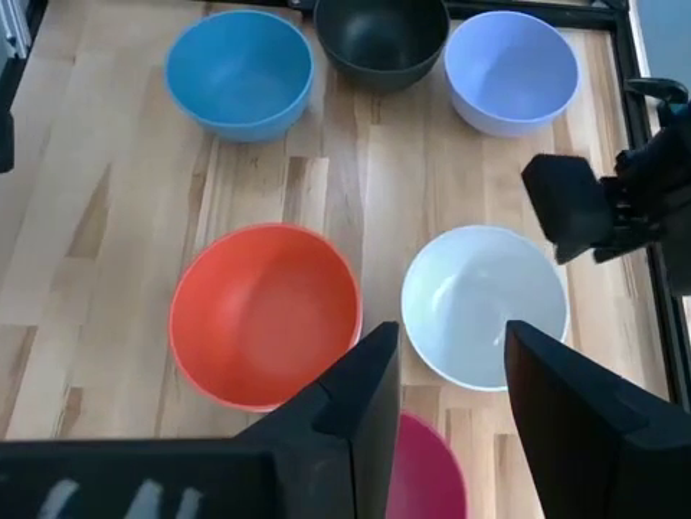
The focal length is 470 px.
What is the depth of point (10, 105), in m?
0.520
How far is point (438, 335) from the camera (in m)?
0.473
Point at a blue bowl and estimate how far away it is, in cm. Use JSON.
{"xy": [241, 56], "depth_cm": 52.4}
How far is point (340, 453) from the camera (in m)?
0.054
